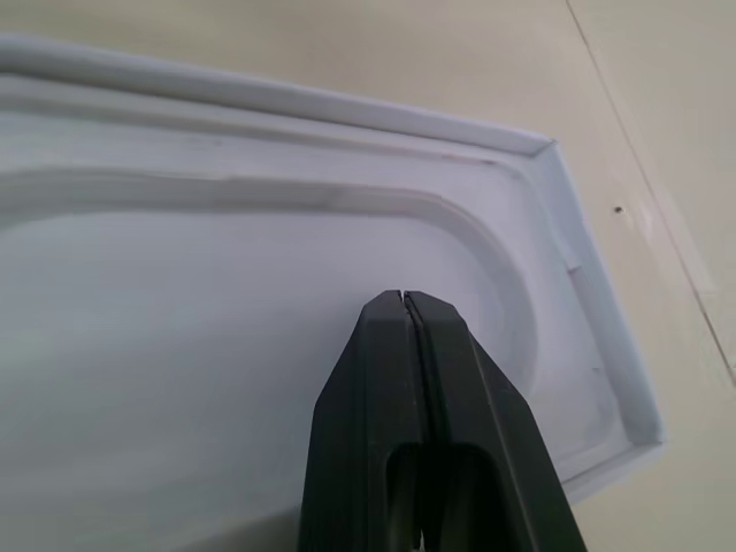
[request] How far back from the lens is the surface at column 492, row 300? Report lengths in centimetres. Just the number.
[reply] 12.0
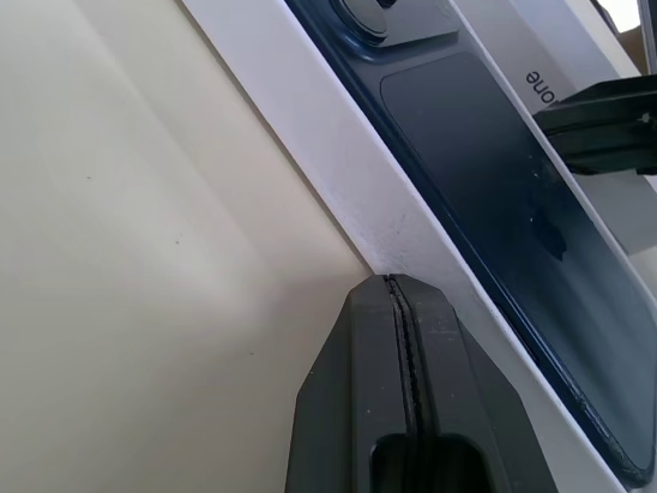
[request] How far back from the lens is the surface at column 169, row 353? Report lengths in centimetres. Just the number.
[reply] 7.9
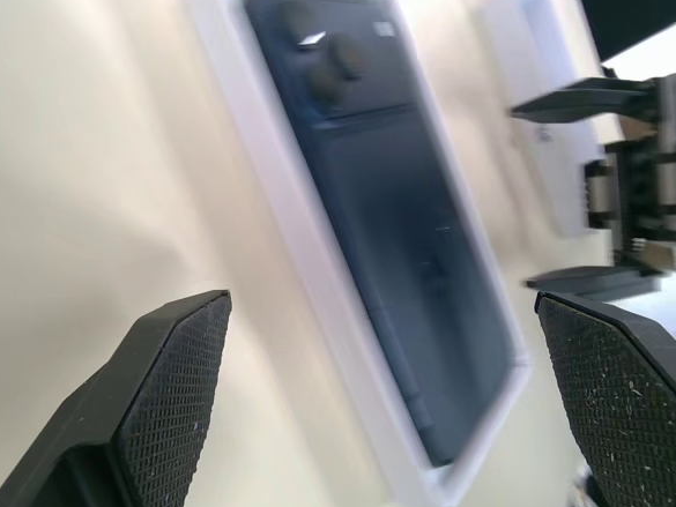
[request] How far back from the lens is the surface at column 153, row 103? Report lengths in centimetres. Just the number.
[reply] 12.9
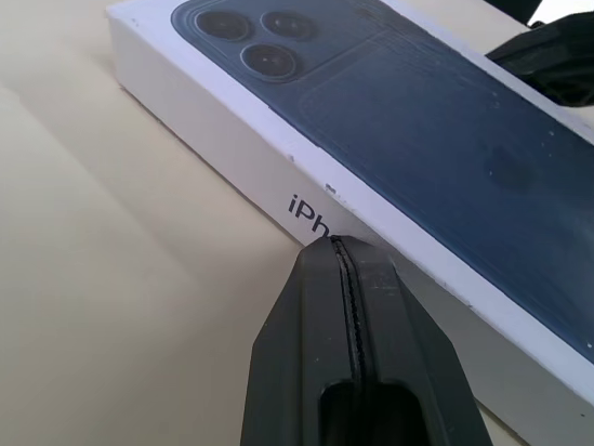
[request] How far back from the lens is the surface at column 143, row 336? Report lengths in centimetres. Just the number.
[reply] 9.4
